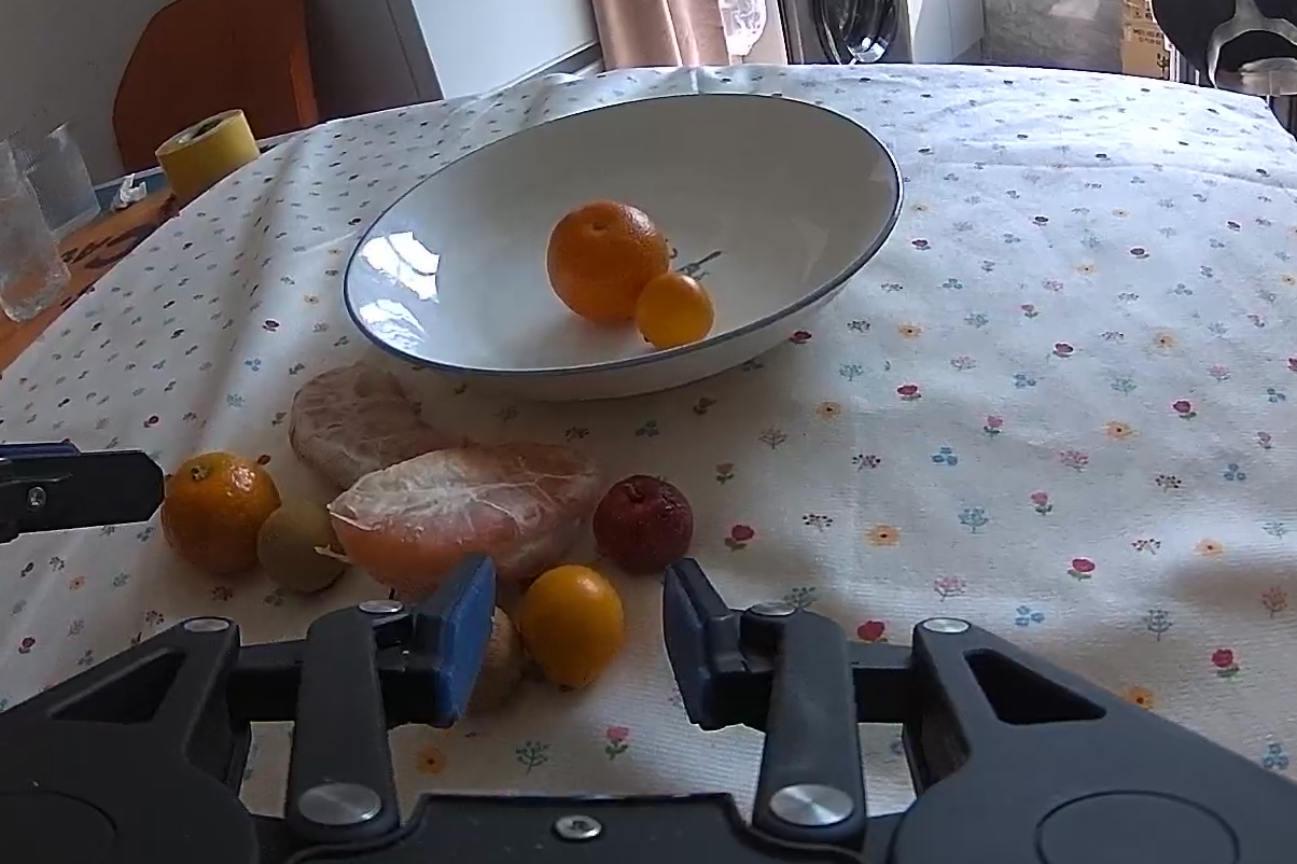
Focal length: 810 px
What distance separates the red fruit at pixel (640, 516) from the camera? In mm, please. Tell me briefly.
Around 195 mm.
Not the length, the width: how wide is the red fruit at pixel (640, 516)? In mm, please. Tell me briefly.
Around 25 mm, I'd say.
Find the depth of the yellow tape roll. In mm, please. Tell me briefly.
560 mm or so.
